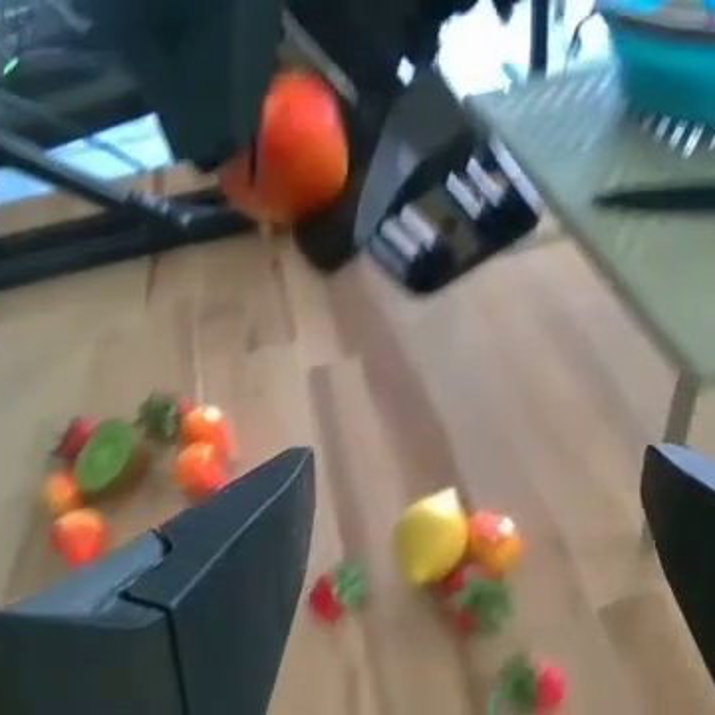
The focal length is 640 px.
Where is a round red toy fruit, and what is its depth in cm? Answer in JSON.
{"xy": [279, 187], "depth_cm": 13.0}
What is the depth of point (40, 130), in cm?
73.9
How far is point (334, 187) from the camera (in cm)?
13.7
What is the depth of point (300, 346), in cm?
53.5
